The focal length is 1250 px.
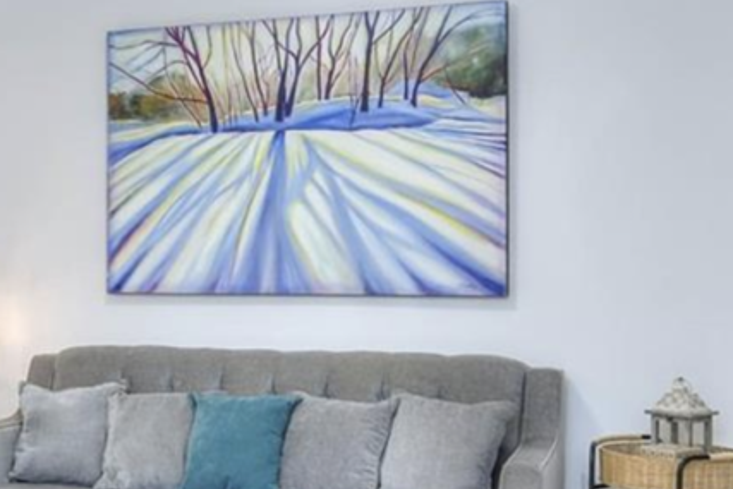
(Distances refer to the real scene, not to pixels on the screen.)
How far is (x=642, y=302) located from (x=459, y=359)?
67 cm

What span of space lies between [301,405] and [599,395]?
3.52ft

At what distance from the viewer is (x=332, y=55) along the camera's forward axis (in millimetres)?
4806

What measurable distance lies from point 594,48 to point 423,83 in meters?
0.60

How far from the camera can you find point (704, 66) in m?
4.57

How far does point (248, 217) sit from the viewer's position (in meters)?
4.85

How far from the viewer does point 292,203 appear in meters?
4.81

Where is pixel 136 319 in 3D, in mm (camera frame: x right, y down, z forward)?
(-928, 302, 4989)

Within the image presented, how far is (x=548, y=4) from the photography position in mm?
4702

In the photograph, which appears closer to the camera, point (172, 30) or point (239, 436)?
point (239, 436)

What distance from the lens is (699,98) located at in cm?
457

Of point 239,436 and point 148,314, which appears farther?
point 148,314

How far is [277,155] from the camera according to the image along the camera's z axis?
190 inches

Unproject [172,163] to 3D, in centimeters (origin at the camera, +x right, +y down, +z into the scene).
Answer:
(-77, -32, 494)

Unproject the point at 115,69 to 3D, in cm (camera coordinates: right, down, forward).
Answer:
(-101, -71, 503)

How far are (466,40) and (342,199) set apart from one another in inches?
28.2

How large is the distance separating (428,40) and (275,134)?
657 millimetres

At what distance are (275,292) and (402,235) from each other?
532 millimetres

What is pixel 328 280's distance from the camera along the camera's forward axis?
476 cm

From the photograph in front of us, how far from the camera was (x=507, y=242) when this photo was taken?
463cm
